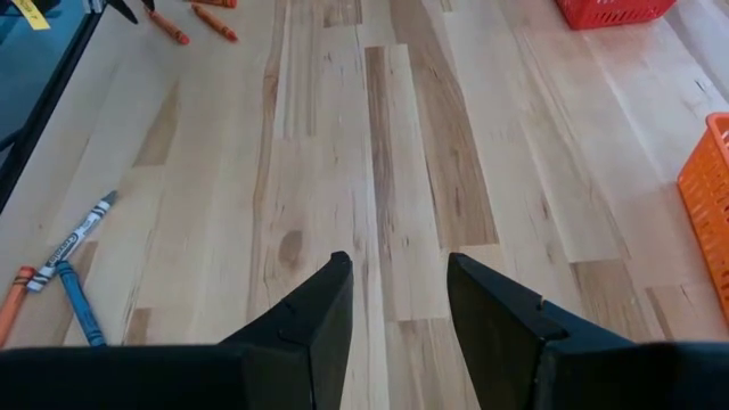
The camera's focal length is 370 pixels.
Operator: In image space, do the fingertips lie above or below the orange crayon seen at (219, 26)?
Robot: below
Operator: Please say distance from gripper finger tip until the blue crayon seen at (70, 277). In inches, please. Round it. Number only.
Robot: 11
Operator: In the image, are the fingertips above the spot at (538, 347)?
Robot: yes
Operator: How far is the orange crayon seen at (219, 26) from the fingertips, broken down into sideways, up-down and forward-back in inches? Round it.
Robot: left by 7, up by 4 and forward by 14
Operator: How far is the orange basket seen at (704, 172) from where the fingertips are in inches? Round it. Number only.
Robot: 10
